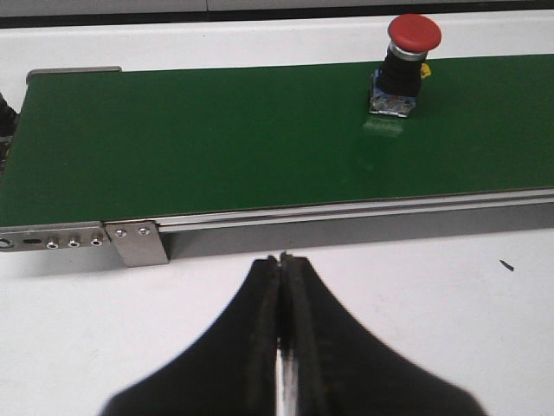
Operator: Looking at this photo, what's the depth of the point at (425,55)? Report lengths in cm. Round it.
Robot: 32 centimetres.
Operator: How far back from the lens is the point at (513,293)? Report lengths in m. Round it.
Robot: 0.35 metres.
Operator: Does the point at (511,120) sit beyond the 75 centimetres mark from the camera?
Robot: No.
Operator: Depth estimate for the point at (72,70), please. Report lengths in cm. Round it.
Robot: 37 centimetres.
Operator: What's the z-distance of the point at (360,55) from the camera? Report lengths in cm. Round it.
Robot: 51 centimetres.
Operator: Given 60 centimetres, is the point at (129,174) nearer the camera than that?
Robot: Yes.
